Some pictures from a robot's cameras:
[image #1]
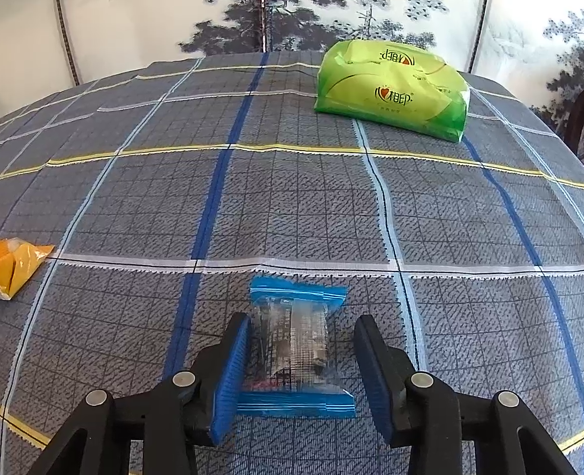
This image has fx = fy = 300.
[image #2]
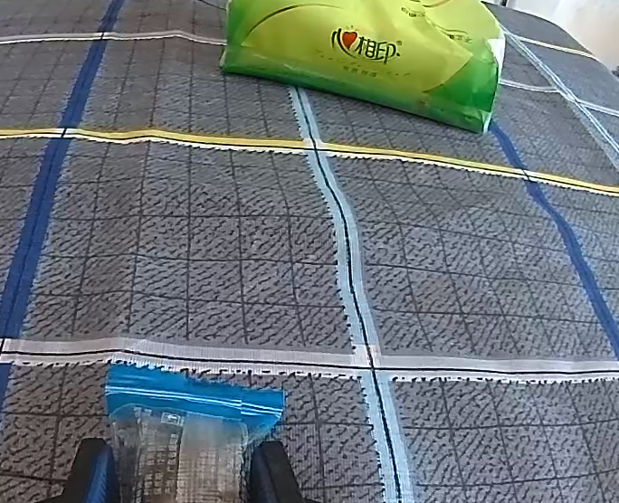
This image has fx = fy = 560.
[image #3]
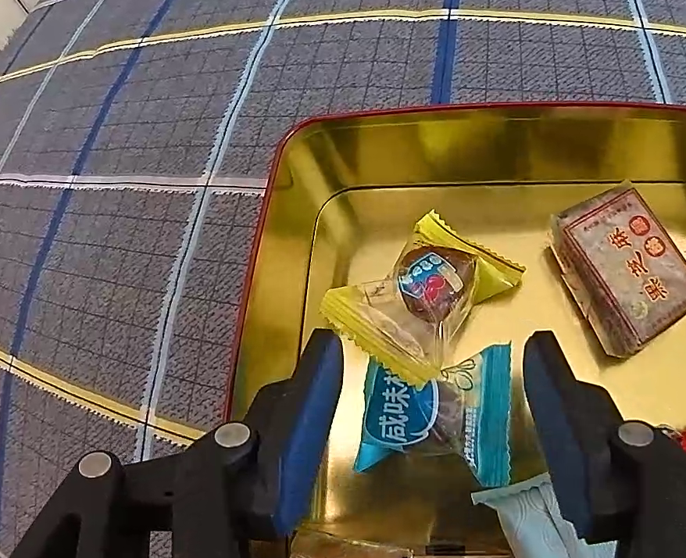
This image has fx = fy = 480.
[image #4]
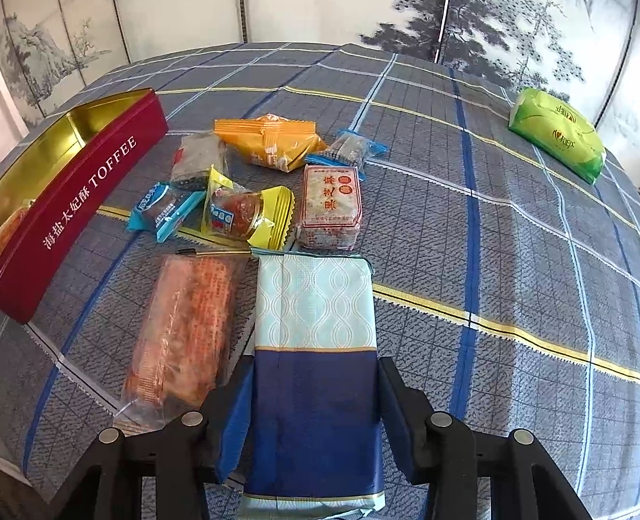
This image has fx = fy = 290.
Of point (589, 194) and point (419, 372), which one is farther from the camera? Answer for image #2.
point (589, 194)

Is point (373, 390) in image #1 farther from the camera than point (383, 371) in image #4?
nope

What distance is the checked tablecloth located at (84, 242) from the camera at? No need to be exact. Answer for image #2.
168 mm

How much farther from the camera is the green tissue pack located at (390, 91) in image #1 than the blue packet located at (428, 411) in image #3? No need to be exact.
87 mm

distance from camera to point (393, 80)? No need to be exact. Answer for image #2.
252 mm

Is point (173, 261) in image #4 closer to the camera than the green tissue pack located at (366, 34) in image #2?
yep

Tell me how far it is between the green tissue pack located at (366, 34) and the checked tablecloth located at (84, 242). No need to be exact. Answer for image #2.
157 mm

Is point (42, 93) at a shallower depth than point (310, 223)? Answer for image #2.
nope

